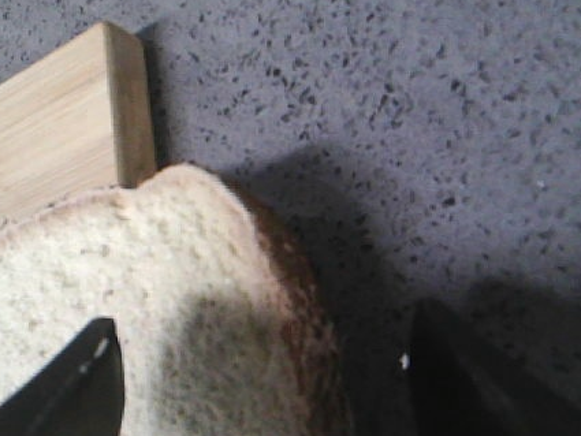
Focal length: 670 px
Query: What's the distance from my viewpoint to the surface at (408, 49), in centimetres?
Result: 15.9 cm
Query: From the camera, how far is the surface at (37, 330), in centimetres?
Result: 15.6 cm
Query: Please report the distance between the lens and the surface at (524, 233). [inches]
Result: 5.4 in
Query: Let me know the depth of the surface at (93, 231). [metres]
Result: 0.153 m
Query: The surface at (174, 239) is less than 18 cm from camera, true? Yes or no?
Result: yes
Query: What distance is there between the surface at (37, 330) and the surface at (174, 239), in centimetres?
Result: 4.4 cm
